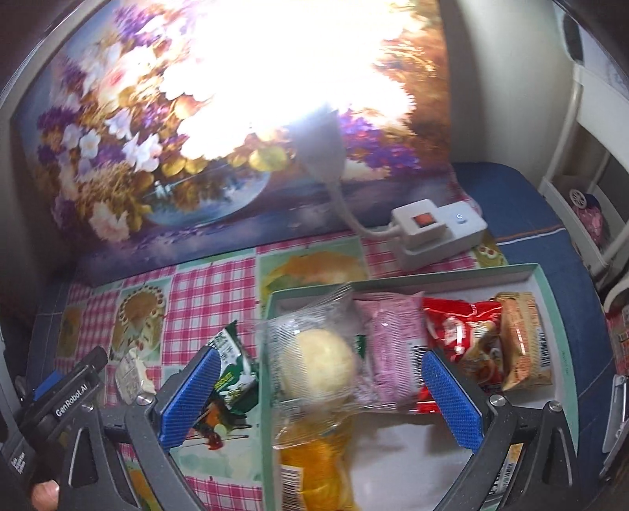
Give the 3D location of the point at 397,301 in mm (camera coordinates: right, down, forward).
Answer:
(63, 20, 186)

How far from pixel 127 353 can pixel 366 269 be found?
1.056 feet

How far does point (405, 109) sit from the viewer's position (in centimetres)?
18.3

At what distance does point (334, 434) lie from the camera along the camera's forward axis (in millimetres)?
140

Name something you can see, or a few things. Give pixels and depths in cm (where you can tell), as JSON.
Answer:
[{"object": "tray", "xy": [543, 283]}, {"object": "green packet", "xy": [232, 366], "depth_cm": 18.8}, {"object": "orange pack", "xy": [315, 464], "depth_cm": 12.5}, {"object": "glaring gooseneck lamp", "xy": [319, 149], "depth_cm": 13.2}, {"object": "white power strip", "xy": [436, 232], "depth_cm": 20.7}, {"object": "white packet", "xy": [132, 374], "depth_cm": 19.9}]

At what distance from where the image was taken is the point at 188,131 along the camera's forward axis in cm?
18.2

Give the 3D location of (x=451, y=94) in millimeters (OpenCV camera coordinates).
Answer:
(195, -268, 238)

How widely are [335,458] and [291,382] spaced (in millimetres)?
64

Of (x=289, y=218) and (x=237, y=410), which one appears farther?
(x=289, y=218)

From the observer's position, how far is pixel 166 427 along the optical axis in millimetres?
53

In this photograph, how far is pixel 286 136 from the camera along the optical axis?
200 millimetres

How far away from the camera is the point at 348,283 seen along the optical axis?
0.688ft

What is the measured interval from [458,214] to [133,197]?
15.09 inches

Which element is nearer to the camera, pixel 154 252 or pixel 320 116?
pixel 320 116

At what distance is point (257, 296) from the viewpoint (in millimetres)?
251

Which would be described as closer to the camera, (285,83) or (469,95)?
(285,83)

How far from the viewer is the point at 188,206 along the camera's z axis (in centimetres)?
24.0

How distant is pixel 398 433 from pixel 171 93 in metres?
0.371
